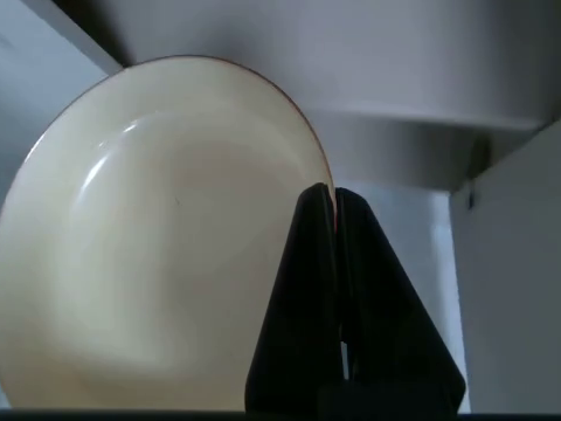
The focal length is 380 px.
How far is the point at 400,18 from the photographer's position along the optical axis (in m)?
0.353

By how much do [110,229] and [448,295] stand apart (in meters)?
0.664

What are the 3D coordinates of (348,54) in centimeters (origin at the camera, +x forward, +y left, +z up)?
(35.6, -6.4, 14.7)

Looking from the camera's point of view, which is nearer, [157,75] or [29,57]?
[157,75]

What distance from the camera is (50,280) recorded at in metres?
0.158

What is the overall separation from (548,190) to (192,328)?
0.284 metres

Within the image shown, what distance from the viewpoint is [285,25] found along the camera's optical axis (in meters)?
0.370

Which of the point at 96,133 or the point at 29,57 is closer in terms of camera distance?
the point at 96,133

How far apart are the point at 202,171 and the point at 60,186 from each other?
59 mm

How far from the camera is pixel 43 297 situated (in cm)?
15.5

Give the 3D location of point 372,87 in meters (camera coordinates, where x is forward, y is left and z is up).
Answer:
(0.348, -0.084, 0.113)

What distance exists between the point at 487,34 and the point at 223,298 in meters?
0.342

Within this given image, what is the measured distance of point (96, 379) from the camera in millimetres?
147

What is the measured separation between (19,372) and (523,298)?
0.378 m

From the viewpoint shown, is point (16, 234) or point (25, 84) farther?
point (25, 84)

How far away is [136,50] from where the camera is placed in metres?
0.390

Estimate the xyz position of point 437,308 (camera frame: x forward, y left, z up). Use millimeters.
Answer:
(688, -287, -178)

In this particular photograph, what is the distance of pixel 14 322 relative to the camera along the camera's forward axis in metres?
0.147

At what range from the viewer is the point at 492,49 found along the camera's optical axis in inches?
13.13

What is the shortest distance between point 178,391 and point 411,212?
2.128ft

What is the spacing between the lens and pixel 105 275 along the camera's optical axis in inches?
6.33
